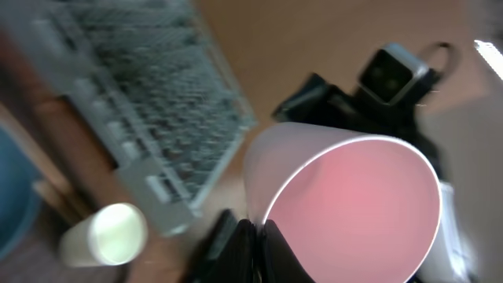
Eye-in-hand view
Q: What's the minimum gripper opening that fits around the white cup @ (105, 240)?
(A) 7cm
(B) 21cm
(C) 38cm
(D) 12cm
A: (A) 7cm
Q: How far away from the viewer does the white cup @ (105, 240) sit?
(A) 31cm
(B) 62cm
A: (A) 31cm
